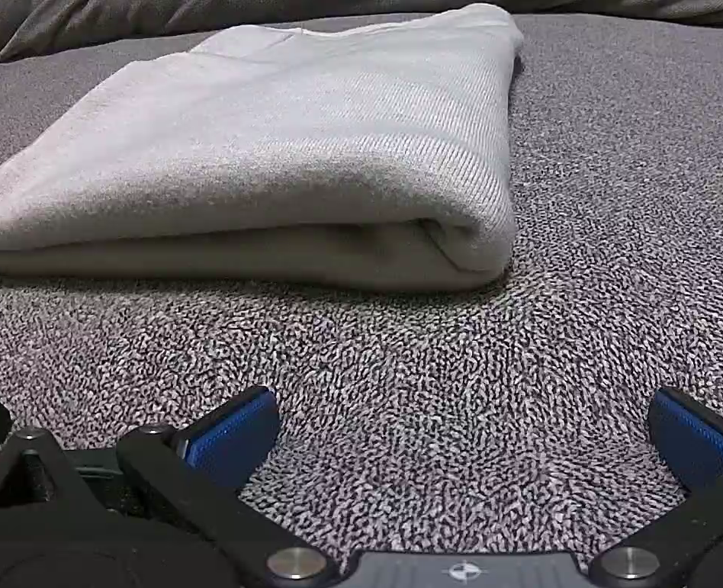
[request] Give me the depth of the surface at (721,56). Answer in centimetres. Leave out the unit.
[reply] 41.4
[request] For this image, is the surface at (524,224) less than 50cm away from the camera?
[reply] Yes
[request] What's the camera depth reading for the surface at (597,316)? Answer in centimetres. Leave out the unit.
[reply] 16.1
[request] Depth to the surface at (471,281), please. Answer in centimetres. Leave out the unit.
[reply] 17.6
